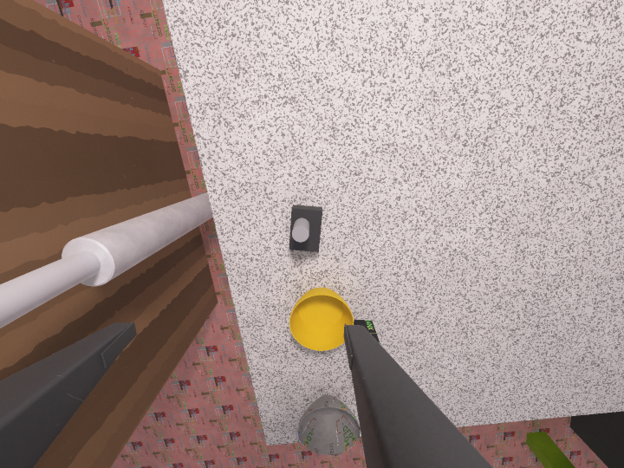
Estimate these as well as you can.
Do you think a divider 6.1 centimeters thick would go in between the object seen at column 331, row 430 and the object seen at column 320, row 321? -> Yes
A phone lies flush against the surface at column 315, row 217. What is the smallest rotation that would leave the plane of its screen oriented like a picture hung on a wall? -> 90 degrees
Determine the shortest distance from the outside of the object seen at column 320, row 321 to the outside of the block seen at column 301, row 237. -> 6.8 centimeters
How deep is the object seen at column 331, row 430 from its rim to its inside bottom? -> 5.7 centimeters
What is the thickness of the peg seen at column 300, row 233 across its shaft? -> 2.4 centimeters
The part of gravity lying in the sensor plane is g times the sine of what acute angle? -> 16 degrees
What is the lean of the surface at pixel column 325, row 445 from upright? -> 23 degrees
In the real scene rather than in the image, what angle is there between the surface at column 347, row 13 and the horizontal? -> 0 degrees
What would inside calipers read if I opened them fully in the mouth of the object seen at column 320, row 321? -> 10.6 centimeters
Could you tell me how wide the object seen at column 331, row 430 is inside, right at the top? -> 11.4 centimeters
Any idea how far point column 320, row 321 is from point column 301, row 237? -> 20.4 centimeters
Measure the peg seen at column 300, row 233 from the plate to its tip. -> 5.0 centimeters
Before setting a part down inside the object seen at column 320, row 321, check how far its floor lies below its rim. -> 4.7 centimeters
